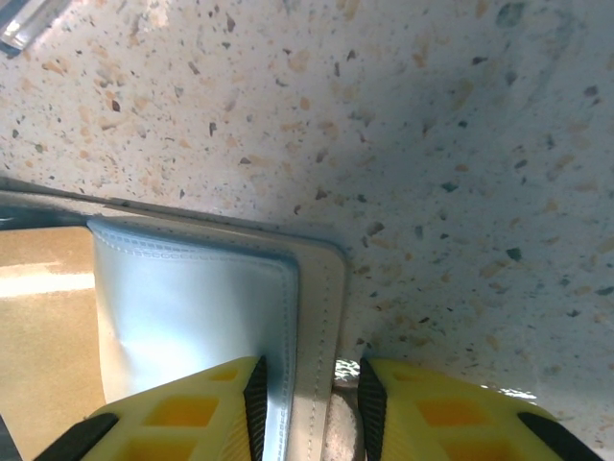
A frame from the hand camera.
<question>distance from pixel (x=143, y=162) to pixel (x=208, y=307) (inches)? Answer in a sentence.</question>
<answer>The actual distance between pixel (x=143, y=162) and pixel (x=208, y=307) is close to 1.4 inches.</answer>
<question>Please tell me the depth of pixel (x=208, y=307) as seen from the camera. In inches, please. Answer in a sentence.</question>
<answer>The depth of pixel (x=208, y=307) is 3.5 inches.</answer>
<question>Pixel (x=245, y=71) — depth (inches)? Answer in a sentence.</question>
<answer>The z-distance from the camera to pixel (x=245, y=71) is 2.7 inches.</answer>
